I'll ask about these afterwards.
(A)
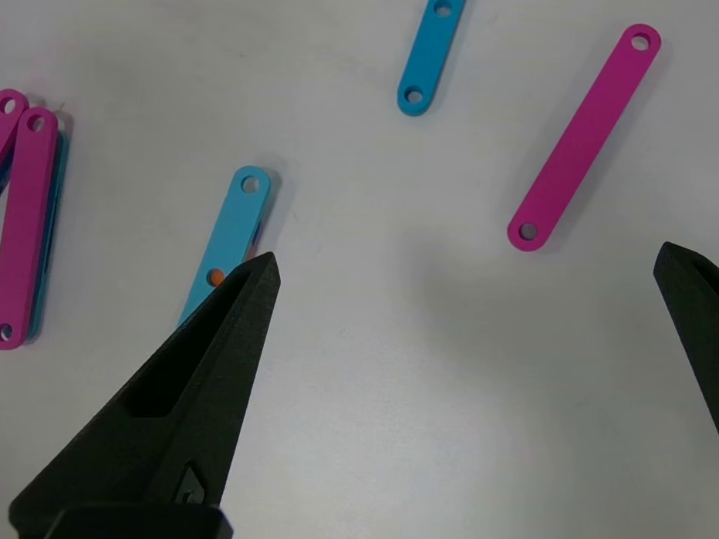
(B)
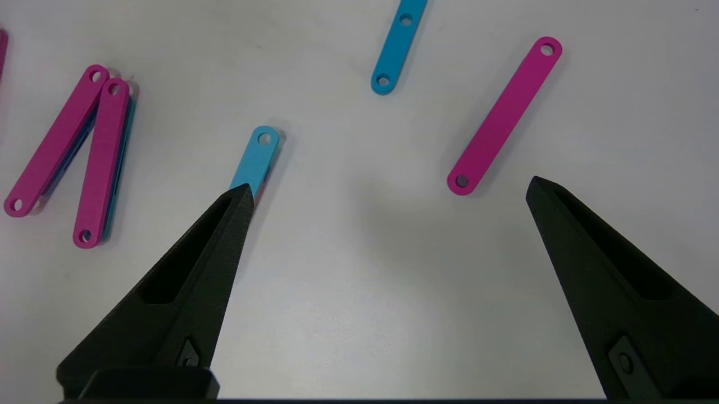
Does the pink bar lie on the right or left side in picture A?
left
